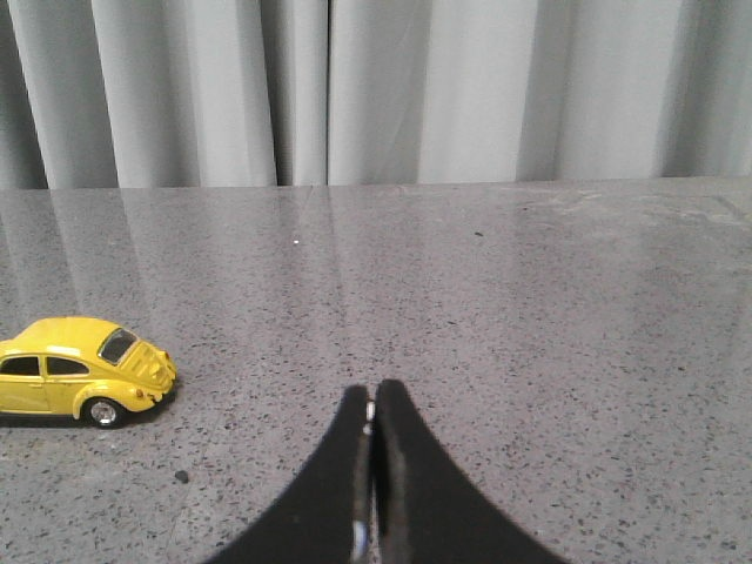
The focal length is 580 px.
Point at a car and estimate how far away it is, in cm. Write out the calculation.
Position in the image: (79, 367)
Endpoints: (79, 419), (93, 319)
Apparent size = sqrt((93 - 79)**2 + (419 - 319)**2) = 101 px
Real size ~ 4.8 cm
Depth = focal length * real size / apparent size = 580 * 4.8 / 101 = 27.6 cm
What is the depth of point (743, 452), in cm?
24.5
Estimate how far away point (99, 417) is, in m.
0.270
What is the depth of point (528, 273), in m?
0.430
